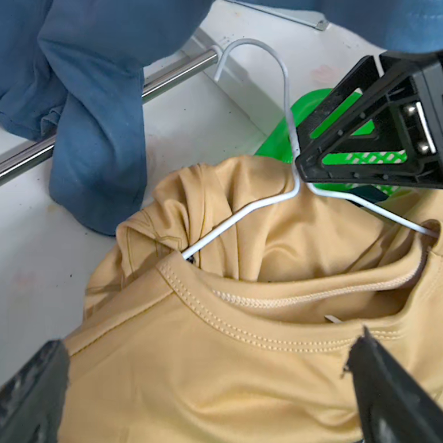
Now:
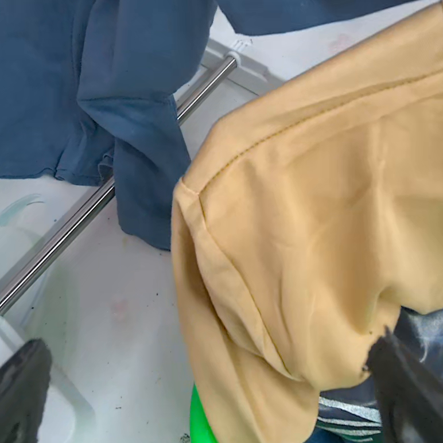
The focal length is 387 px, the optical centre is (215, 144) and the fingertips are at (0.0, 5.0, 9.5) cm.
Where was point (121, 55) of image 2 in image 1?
[106, 0]
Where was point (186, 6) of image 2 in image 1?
out of view
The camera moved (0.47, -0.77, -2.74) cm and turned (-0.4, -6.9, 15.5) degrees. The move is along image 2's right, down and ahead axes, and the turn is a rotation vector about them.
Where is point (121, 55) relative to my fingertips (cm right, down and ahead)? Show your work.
Same point in image 1: (106, 0)
Lens distortion: small, but non-square pixels can throw off triangulation
Estimated depth ≈ 31.2 cm
Right of the camera ≈ -7.5 cm
Down from the camera ≈ -6.7 cm
From the fingertips = (right, down, depth) - fingertips = (-7.5, -6.7, 31.2) - (0.0, 5.0, 9.5) = (-7.5, -11.7, 21.7) cm
Would closing now pinch that exact spot? no
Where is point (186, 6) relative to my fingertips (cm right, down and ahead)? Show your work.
Same point in image 1: out of view, so can't triangulate
Estimated depth ≈ 26.9 cm
Right of the camera ≈ -2.0 cm
Down from the camera ≈ -9.0 cm
From the fingertips = (right, down, depth) - fingertips = (-2.0, -9.0, 26.9) - (0.0, 5.0, 9.5) = (-2.0, -14.0, 17.4) cm
Would closing now pinch that exact spot? no
